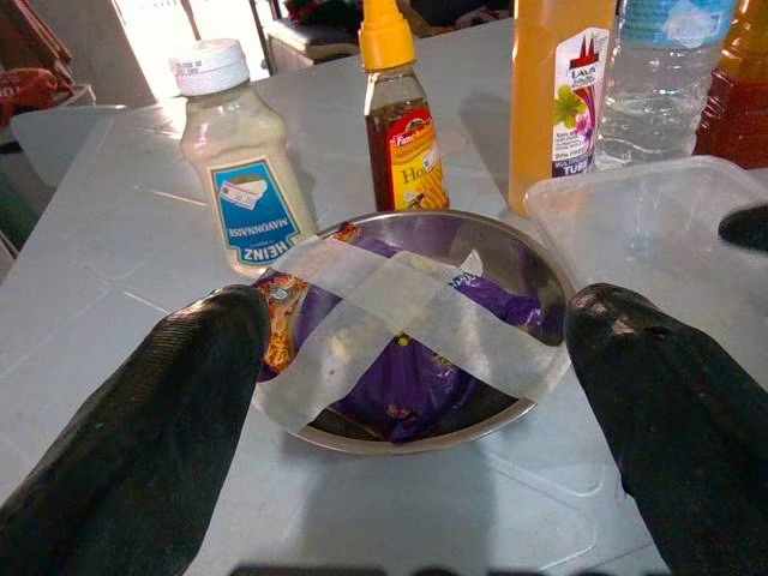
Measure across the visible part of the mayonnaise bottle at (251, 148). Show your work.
Real size ≈ 5.4 cm
Edge pixels: (197, 171), (284, 135)
Size in pixels = sqrt((284 - 197)^2 + (171 - 135)^2) = 94 px
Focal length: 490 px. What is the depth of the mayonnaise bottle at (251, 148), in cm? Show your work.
Distance from the camera = focal length * real size / size in pixels = 490 * 5.4 / 94 = 28.1 cm
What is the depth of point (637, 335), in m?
0.079
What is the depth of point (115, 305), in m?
0.336
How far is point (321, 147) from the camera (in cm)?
49.6
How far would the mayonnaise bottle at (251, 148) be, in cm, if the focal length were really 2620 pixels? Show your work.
Distance from the camera = focal length * real size / size in pixels = 2620 * 5.4 / 94 = 150.5 cm
